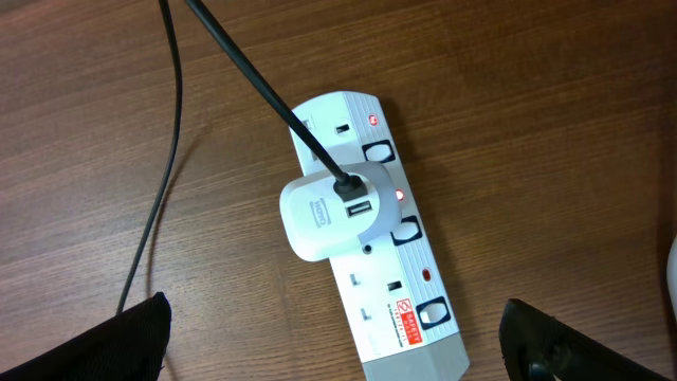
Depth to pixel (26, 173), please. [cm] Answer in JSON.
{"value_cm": 29.3}
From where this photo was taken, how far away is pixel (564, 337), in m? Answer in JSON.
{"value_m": 0.071}
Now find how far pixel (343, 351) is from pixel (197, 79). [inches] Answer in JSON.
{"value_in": 9.5}
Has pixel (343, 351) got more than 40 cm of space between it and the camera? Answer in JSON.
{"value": false}
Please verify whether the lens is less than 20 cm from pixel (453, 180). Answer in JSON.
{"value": false}
